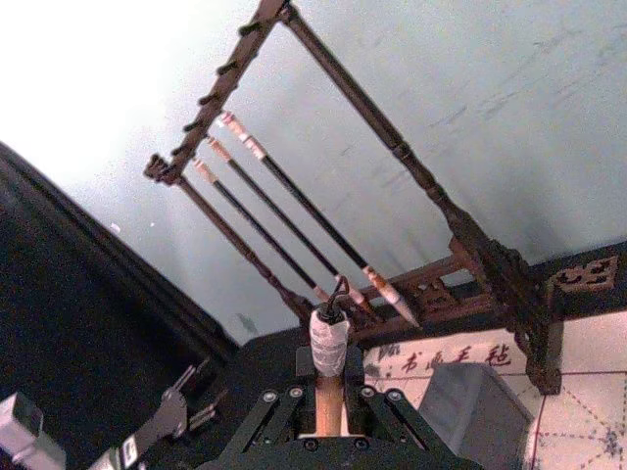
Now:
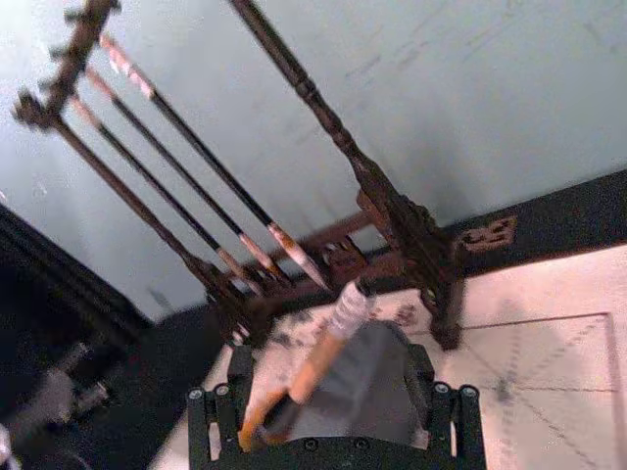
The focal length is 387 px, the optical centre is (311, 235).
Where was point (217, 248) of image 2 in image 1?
[313, 286]
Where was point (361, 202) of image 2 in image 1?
[454, 248]
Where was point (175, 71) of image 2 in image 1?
[273, 126]
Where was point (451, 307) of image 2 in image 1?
[548, 350]
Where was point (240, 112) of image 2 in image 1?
[330, 159]
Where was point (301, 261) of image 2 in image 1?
[393, 300]
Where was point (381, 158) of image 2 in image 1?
[469, 201]
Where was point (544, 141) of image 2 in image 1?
out of view
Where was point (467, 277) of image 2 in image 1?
[565, 320]
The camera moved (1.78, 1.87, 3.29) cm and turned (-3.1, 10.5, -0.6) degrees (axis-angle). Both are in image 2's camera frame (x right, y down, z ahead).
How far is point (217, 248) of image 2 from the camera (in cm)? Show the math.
Match in image 1: (313, 286)
Lens distortion: small
Without the rotation = (313, 286) rotated by (3.1, -10.5, 0.6) degrees = (241, 265)
Disparity in x = 241 − 217 = 24 px
Pixels from centre = 241 − 311 = -70 px
Depth = (focal length × move right − pixels from centre × move ahead) / disparity = (387 × 1.78 − (-70) × 3.29) / 24 = (688.86 − (-230.3)) / 24 = 919.16 / 24 = 38.3 cm
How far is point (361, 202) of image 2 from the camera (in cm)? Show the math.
Match in image 1: (454, 248)
Lens distortion: small
Without the rotation = (454, 248) rotated by (3.1, -10.5, 0.6) degrees = (378, 228)
Disparity in y = 228 − 202 = 26 px
Pixels from centre = 228 − 235 = -7 px
Depth = (focal length × move down − pixels from centre × move ahead) / disparity = (387 × 1.87 − (-7) × 3.29) / 26 = (723.69 − (-23.03)) / 26 = 746.72 / 26 = 28.7 cm
